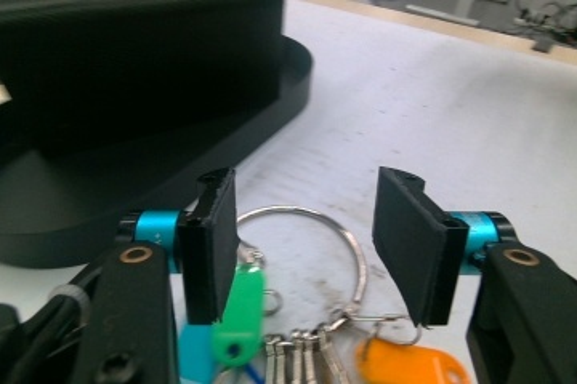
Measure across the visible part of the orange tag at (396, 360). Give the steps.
Real span ≈ 4.5 cm
Edge pixels: (356, 360), (457, 360)
Span in the image = 457 - 356 = 101 px
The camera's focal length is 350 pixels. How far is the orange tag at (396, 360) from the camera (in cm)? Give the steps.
Distance = focal length * real span / span in the image = 350 * 4.5 / 101 = 15.6 cm
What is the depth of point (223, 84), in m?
0.27
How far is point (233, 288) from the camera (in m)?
0.16
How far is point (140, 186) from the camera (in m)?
0.23
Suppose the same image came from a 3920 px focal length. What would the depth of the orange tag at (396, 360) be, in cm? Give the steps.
Distance = focal length * real span / span in the image = 3920 * 4.5 / 101 = 174.7 cm
